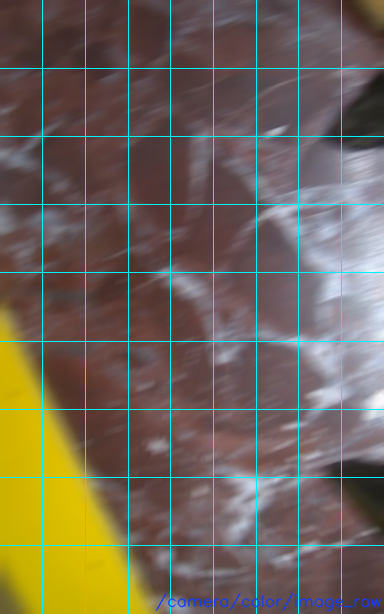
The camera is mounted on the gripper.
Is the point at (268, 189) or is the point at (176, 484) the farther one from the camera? the point at (176, 484)
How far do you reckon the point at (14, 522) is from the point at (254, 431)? 8.1 inches
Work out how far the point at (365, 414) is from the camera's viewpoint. 9.6 inches
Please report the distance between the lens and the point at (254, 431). 9.8 inches
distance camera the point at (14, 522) 10.0 inches
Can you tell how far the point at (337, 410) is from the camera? 9.6 inches
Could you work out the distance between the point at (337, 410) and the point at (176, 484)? 5.2 inches
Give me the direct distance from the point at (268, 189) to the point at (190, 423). 7.1 inches
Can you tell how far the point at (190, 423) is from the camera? 9.8 inches
